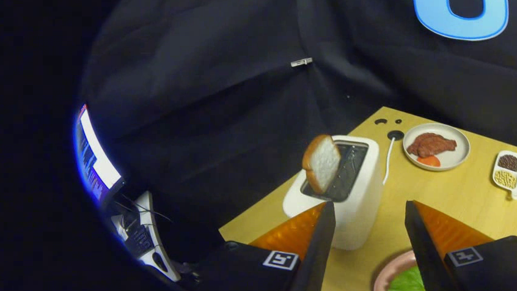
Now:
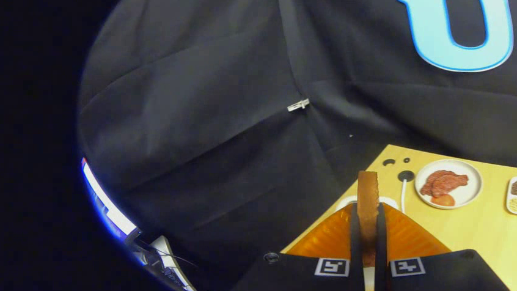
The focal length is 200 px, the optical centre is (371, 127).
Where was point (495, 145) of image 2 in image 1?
[486, 116]
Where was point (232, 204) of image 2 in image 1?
[224, 155]
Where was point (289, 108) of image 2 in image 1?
[293, 64]
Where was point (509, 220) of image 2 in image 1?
[494, 192]
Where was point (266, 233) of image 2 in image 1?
[252, 190]
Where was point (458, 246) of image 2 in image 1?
[437, 206]
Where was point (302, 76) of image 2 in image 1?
[308, 37]
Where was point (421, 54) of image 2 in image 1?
[420, 20]
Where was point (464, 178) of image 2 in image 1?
[452, 143]
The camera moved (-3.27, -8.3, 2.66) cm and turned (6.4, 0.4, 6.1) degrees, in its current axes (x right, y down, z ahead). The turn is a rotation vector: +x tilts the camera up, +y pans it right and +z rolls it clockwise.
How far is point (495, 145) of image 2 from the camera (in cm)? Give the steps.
Match in image 1: (486, 116)
Lens distortion: too large to triangulate
Depth by eye ~ 57.3 cm
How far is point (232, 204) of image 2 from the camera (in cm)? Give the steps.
Match in image 1: (224, 155)
Lens distortion: too large to triangulate
Depth by eye ~ 57.8 cm
